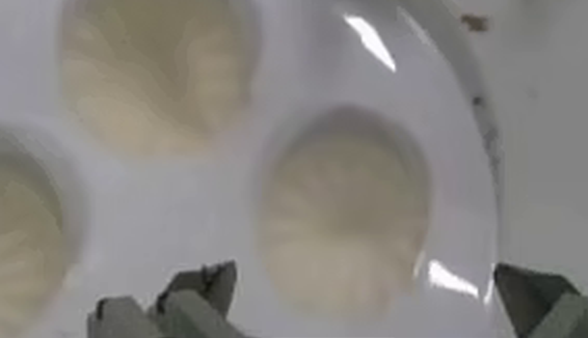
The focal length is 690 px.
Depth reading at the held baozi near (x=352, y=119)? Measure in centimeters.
Not in frame.
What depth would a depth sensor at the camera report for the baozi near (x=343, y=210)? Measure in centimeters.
About 32.5 centimeters.
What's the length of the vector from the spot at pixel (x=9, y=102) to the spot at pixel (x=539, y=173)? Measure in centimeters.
About 25.0 centimeters.
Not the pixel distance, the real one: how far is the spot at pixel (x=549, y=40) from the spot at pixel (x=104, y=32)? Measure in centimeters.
About 21.2 centimeters.
